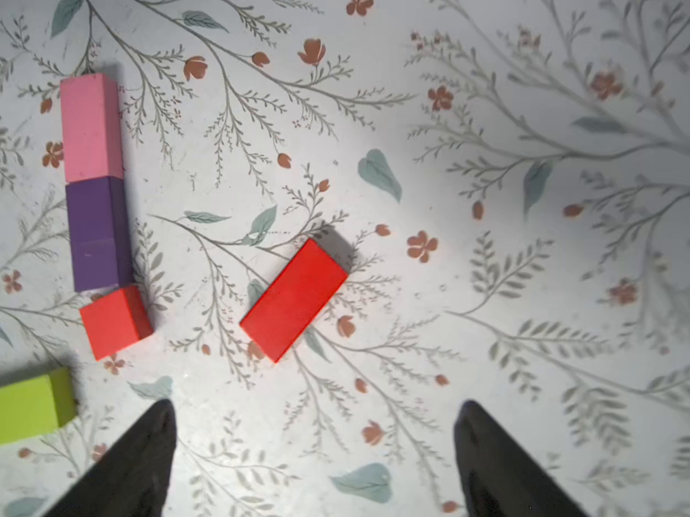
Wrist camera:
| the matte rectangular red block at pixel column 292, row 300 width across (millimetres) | 28 |
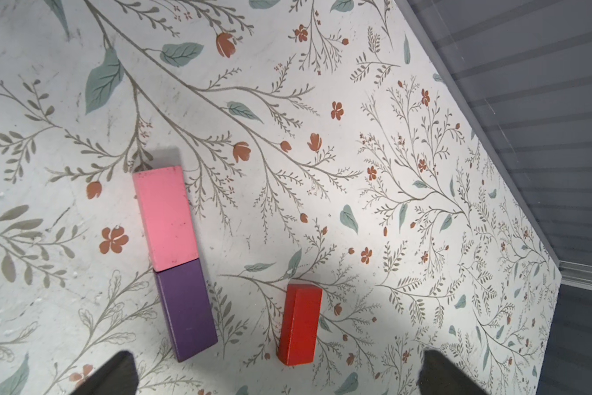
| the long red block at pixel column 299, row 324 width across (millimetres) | 33 |
